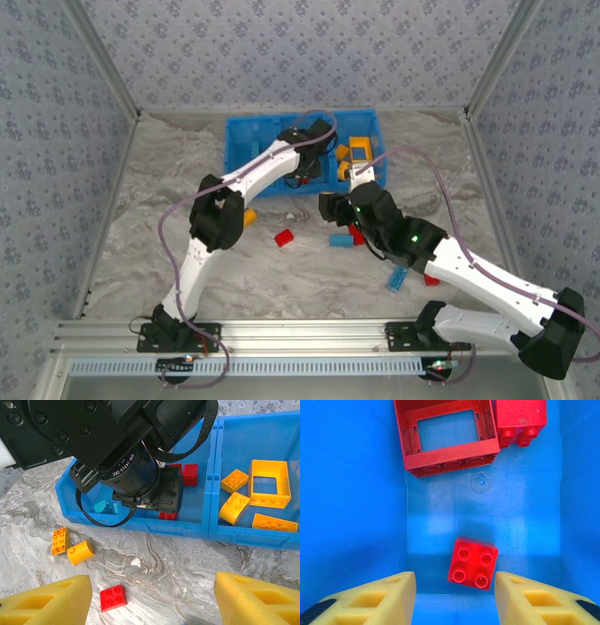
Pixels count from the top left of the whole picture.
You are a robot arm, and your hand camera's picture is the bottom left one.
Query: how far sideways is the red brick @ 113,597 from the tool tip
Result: left by 2.5 inches
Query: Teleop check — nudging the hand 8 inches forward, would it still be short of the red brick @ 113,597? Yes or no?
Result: no
